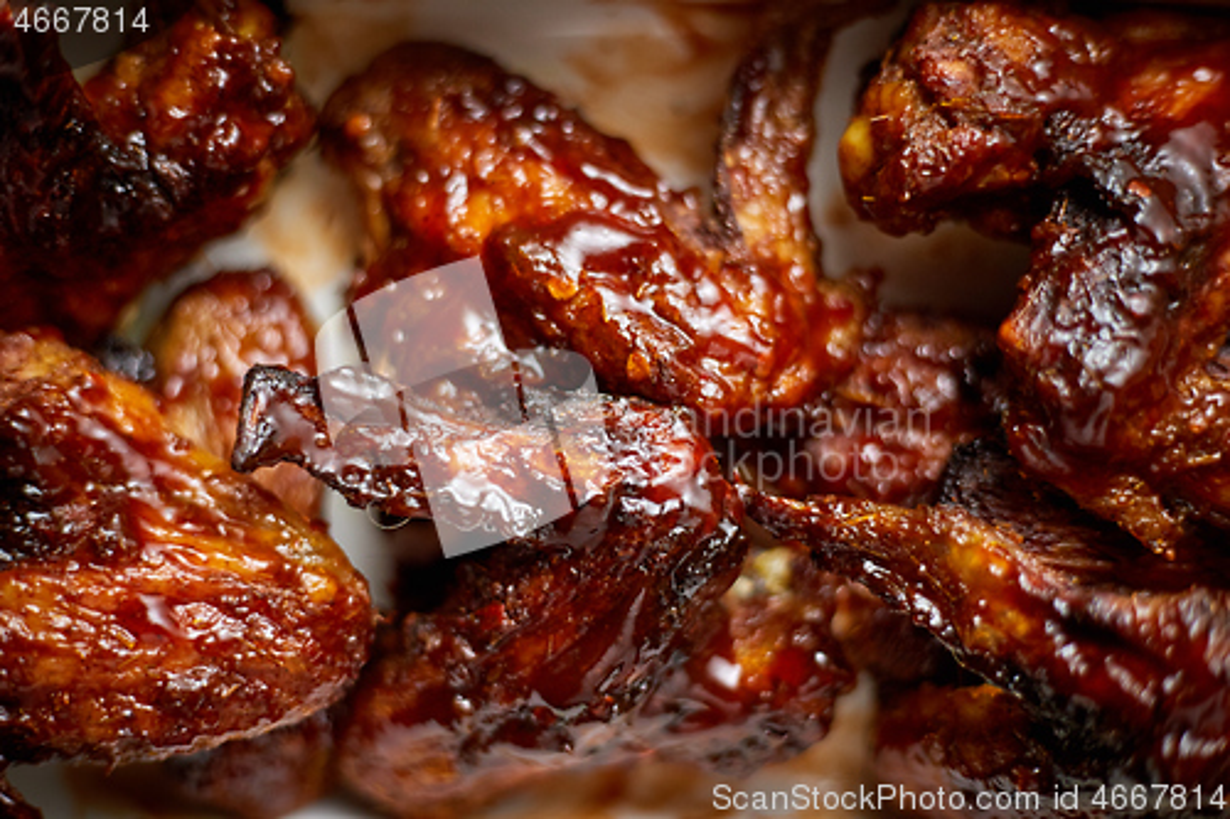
<question>Let me know the depth of the browned meat at pixel (594, 229). Use millimeters.</question>
<answer>It's about 250 millimetres away.</answer>
<question>What's the end-to-end length of the browned meat at pixel (594, 229)? Use millimeters.</question>
<answer>About 95 millimetres.</answer>
